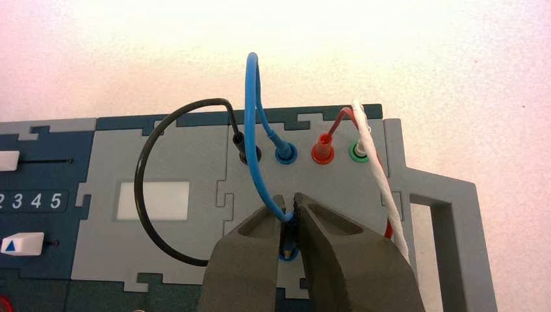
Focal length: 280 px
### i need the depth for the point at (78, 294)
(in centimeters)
approximately 17.0 centimeters

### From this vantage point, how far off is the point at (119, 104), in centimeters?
approximately 30.2 centimeters

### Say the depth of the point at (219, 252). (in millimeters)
approximately 77 millimeters

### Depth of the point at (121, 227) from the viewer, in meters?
approximately 0.177 meters

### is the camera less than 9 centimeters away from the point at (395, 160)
no

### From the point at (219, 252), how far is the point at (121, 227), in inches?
approximately 5.1 inches

